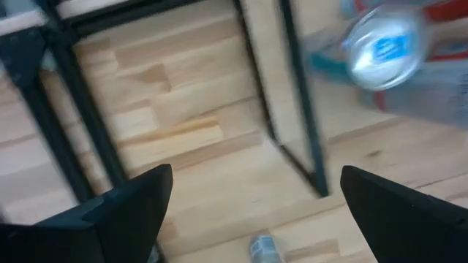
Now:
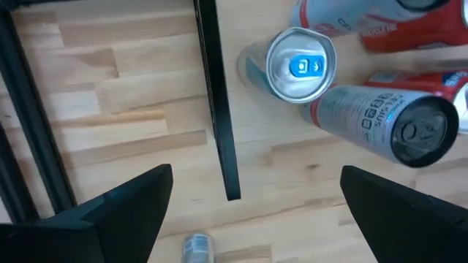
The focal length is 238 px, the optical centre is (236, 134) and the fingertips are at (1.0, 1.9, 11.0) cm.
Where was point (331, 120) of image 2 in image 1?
[406, 102]
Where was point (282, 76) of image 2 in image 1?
[364, 63]
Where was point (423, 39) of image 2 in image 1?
out of view
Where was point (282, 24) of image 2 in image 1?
[333, 11]
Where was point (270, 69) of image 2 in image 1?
[350, 57]
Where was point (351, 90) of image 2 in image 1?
[426, 68]
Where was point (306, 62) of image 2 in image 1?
[389, 44]
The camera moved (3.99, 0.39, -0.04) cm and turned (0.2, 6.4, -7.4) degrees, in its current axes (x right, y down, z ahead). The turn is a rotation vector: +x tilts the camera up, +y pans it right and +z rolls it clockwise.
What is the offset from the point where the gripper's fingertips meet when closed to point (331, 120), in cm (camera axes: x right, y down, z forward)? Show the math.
Match in image 1: (406, 102)
Lens distortion: small
Corrected for the turn = (406, 102) rotated by (-0.2, -6.4, 7.4) degrees = (371, 124)
Disparity in x = 371 - 331 = 40 px
Pixels from centre = 371 - 236 = 135 px
Depth = (focal length · move right - pixels from centre · move ahead) / disparity = (238 · 3.99 - 135 · (-0.04)) / 40 = (949.62 - (-5.4)) / 40 = 955.02 / 40 = 23.9 cm
Right of the camera ≈ 9.7 cm
Down from the camera ≈ -1.4 cm
Offset = (right, down, depth) - fingertips = (9.7, -1.4, 23.9) - (1.0, 1.9, 11.0) = (8.7, -3.3, 12.9) cm
Between the fingers? no
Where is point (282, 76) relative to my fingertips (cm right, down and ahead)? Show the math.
Match in image 1: (364, 63)
Lens distortion: small
Corrected for the turn = (364, 63) rotated by (-0.2, -6.4, 7.4) degrees = (339, 82)
Disparity in x = 339 - 282 = 57 px
Pixels from centre = 339 - 236 = 103 px
Depth = (focal length · move right - pixels from centre · move ahead) / disparity = (238 · 3.99 - 103 · (-0.04)) / 57 = (949.62 - (-4.12)) / 57 = 953.74 / 57 = 16.7 cm
Right of the camera = (x - centre x) · depth / focal length = (282 - 236) · 16.7 / 238 = 3.2 cm
Down from the camera = (y - centre y) · depth / focal length = (76 - 134) · 16.7 / 238 = -4.1 cm
Offset = (right, down, depth) - fingertips = (3.2, -4.1, 16.7) - (1.0, 1.9, 11.0) = (2.2, -6.0, 5.7) cm
Between the fingers? no
